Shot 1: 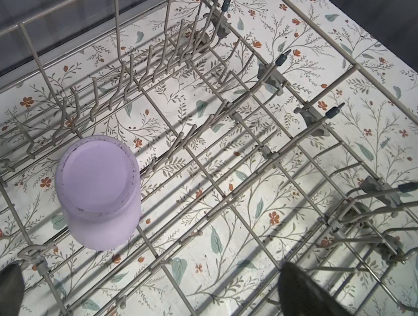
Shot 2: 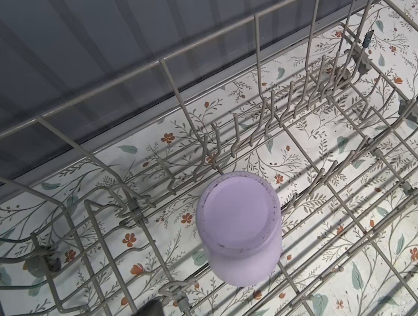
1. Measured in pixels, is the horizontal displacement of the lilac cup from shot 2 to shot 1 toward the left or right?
left
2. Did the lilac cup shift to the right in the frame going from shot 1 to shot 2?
yes
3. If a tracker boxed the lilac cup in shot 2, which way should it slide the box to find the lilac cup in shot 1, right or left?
left
